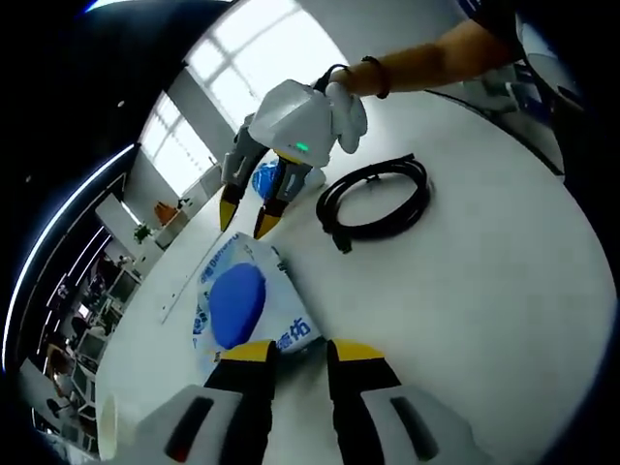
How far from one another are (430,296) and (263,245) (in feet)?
0.56

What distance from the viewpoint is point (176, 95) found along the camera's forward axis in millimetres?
1981

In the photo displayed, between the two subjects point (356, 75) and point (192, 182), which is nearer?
point (356, 75)

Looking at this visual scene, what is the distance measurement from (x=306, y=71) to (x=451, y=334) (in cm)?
237.1

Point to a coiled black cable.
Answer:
[379, 199]

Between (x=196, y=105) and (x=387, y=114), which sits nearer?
(x=387, y=114)

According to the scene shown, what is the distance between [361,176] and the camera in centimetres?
24.5

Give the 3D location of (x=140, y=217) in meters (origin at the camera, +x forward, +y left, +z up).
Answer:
(4.338, 4.655, 0.741)

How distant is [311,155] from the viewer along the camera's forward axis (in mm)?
147

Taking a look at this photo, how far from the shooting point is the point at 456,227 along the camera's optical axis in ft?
0.43

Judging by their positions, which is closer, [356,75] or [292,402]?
[292,402]

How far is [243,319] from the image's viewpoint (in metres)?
0.15

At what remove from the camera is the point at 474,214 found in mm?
126

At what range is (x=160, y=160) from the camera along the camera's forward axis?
120.38 inches

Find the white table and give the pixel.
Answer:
[484,320]

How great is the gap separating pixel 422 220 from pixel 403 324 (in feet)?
0.31

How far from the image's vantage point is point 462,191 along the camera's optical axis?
149mm

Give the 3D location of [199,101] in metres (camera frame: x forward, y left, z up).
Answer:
(2.031, 1.485, 1.985)

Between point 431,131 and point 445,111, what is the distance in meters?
0.14
